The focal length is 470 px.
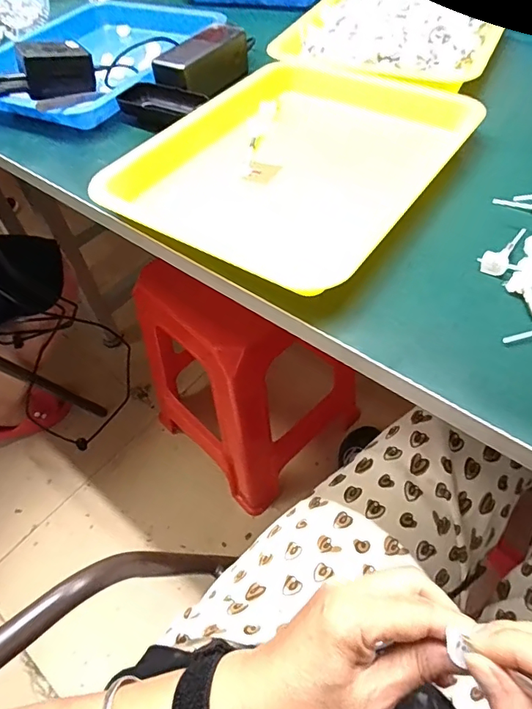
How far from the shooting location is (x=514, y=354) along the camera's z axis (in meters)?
0.313

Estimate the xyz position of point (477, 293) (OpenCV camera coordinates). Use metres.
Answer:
(0.160, -0.046, 0.353)

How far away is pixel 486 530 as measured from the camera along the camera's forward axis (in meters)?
0.431

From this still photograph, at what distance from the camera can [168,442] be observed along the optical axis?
1.107 metres

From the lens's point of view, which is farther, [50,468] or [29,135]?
[50,468]

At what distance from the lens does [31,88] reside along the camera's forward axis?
555mm

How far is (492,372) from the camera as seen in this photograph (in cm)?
30.6

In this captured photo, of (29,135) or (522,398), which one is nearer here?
(522,398)

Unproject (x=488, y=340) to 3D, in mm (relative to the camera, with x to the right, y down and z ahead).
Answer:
(153, -10, 322)

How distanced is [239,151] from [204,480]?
0.744 m

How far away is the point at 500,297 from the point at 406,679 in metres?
0.257

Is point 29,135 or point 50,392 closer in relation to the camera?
point 29,135

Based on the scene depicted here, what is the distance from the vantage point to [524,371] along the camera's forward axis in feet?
1.003

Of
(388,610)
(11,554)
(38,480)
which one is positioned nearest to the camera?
(388,610)

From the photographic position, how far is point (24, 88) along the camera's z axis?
567 millimetres

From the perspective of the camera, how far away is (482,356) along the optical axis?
314 millimetres

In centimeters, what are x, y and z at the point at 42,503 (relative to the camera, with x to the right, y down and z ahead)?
(-50.2, 33.5, 105.0)

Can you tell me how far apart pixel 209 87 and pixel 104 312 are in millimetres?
808

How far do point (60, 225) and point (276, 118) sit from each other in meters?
0.714

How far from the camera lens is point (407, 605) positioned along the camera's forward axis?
0.247m

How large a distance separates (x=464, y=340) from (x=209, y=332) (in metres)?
0.415

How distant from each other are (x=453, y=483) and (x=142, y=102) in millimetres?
543

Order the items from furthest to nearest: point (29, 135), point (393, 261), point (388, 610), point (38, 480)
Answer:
1. point (38, 480)
2. point (29, 135)
3. point (393, 261)
4. point (388, 610)
